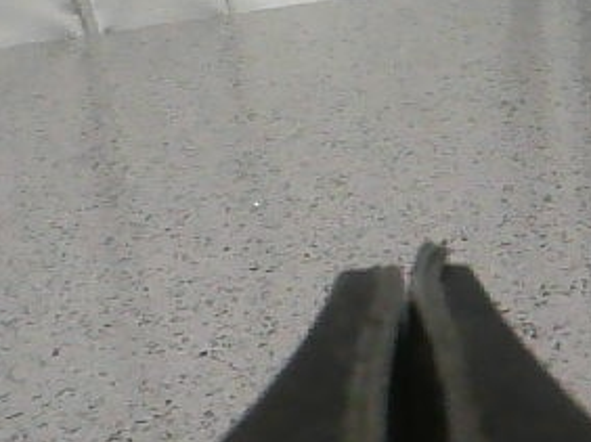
Which is the more faraway one, the spot at pixel 392,350 or the spot at pixel 273,292?

spot at pixel 273,292

Which is the more faraway one, the spot at pixel 154,403 or the spot at pixel 22,275?

spot at pixel 22,275

Which is the more faraway one, the spot at pixel 392,388 or the spot at pixel 499,101?

spot at pixel 499,101

